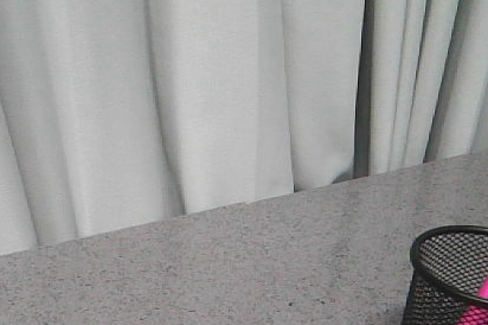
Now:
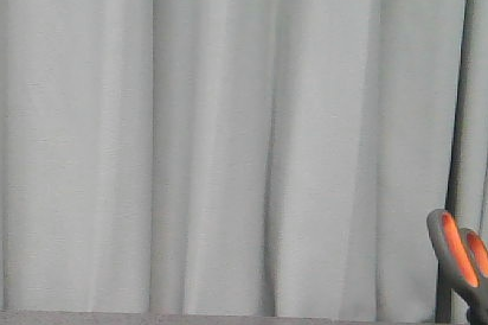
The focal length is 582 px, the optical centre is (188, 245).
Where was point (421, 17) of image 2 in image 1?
out of view
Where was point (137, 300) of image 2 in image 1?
[20, 235]
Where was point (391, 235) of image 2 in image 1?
[304, 88]
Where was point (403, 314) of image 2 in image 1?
[321, 170]
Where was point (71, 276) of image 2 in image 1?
out of view
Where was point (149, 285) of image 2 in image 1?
[30, 213]
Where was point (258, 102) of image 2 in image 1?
out of view
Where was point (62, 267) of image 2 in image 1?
out of view
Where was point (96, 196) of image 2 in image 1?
out of view
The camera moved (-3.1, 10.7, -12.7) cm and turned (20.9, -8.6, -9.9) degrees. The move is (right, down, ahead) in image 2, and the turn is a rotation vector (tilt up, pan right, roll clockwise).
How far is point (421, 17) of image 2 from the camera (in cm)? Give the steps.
Same point in image 1: out of view, so can't triangulate
Depth ≈ 68.5 cm
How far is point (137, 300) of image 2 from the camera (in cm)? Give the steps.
Same point in image 1: (20, 235)
Lens distortion: small
With the camera's turn undone = (20, 235) rotated by (-20.9, 8.6, 9.9) degrees = (91, 429)
Shift in y = 429 - 300 = 129 px
Pixels from centre = 429 - 245 = 184 px
Depth = (focal length · move down - pixels from centre · move ahead) / shift = (582 · 10.7 - 184 · (-12.7)) / 129 = (6227.4 - (-2336.8)) / 129 = 8564.2 / 129 = 66.4 cm
